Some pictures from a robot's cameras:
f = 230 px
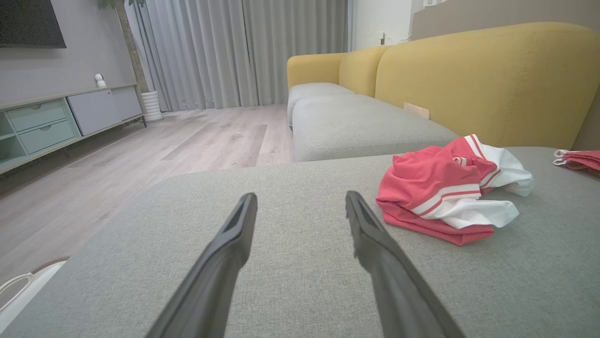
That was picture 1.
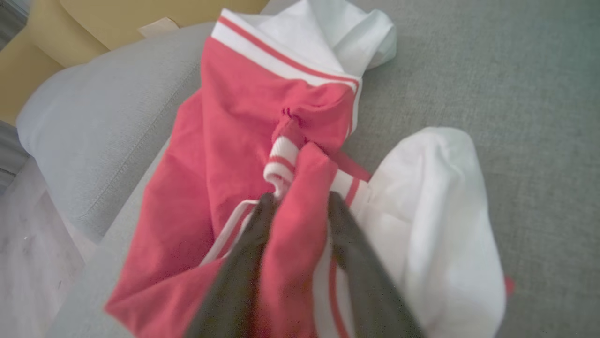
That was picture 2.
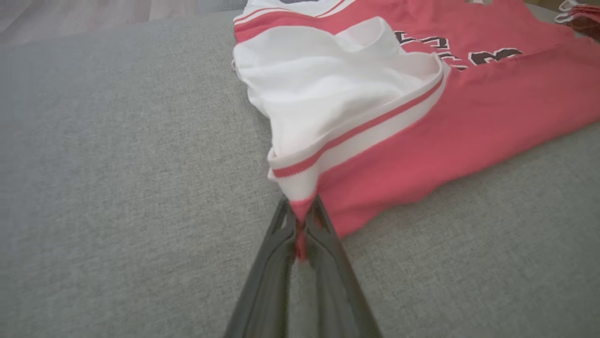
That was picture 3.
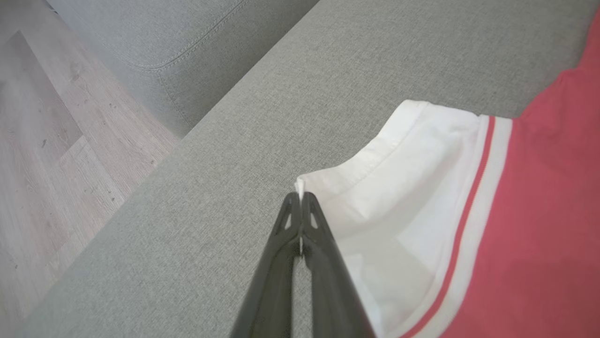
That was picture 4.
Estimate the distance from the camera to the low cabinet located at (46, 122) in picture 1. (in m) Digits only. 1.52
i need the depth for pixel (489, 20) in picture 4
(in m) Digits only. 0.18
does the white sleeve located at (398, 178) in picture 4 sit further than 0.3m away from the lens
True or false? false
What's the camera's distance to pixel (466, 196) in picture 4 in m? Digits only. 0.13
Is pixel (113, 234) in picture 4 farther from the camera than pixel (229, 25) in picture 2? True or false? true
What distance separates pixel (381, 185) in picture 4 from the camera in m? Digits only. 0.14
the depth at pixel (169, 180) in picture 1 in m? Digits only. 0.50
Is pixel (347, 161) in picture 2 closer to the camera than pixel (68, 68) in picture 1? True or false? true
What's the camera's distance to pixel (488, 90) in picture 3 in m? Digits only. 0.17
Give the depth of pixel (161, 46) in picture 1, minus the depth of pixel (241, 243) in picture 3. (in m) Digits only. 3.22
